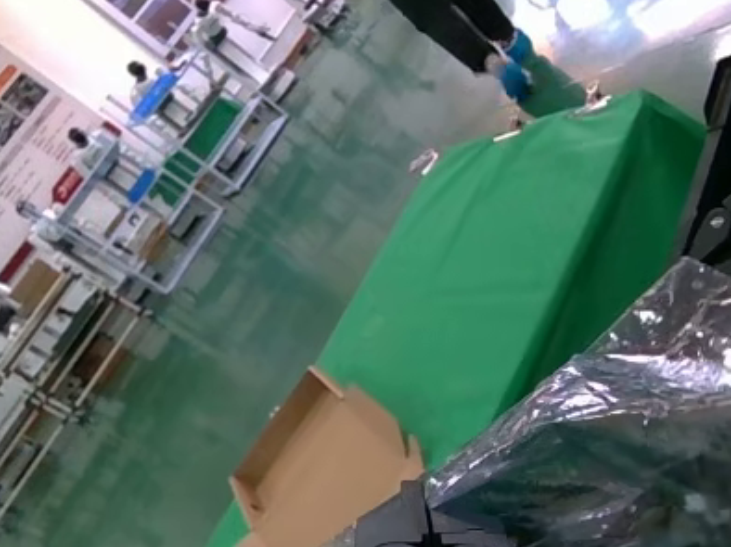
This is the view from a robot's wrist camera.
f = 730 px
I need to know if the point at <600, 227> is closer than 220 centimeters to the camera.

yes

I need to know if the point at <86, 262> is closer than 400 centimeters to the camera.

no

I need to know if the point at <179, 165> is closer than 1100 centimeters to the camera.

yes

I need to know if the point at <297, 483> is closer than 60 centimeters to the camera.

no

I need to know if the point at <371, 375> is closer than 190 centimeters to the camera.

yes

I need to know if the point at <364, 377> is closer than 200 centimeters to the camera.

yes

